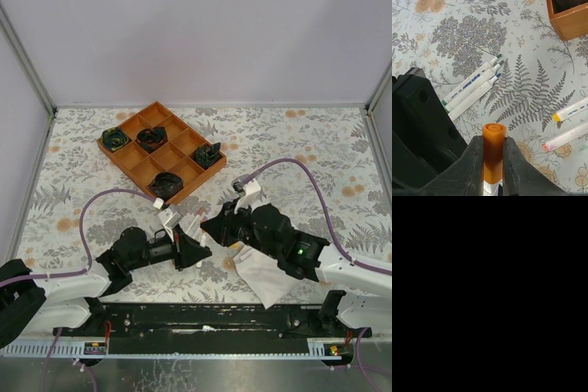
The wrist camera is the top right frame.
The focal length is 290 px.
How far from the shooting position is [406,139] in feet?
0.606

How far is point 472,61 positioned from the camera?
43.0 cm

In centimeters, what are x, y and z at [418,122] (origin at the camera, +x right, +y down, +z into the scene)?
(-4.5, 1.5, 18.0)

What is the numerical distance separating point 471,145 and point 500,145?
2.0 cm

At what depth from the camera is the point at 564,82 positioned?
340 mm

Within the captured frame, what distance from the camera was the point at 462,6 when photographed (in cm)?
48.4

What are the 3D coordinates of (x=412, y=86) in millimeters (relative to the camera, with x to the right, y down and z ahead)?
(-47, -7, 175)

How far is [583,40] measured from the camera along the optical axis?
346mm

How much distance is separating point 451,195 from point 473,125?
31.4 cm

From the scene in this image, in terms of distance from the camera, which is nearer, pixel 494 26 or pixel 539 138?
pixel 539 138

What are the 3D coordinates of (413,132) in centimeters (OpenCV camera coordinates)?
(-5.0, 2.2, 18.7)

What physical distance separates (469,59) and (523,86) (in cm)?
10.8

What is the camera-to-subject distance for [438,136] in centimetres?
18.3

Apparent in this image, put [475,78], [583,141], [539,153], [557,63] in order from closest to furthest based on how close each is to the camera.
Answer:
[583,141] → [539,153] → [557,63] → [475,78]

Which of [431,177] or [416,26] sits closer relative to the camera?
[431,177]

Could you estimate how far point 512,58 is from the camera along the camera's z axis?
0.392 metres

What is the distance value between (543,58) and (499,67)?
63 millimetres

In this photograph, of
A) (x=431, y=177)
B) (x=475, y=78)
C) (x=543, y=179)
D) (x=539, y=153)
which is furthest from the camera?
(x=475, y=78)

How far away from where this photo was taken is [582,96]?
1.056ft

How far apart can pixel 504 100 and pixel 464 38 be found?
0.457ft

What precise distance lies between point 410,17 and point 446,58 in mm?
155

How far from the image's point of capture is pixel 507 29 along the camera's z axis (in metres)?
0.414

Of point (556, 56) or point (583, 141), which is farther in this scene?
point (556, 56)
